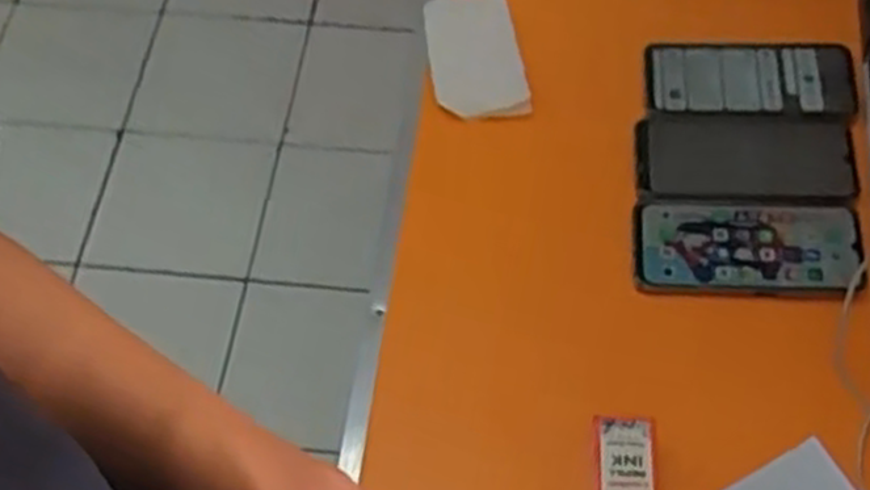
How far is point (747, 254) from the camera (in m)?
0.766
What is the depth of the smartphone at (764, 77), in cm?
84.3
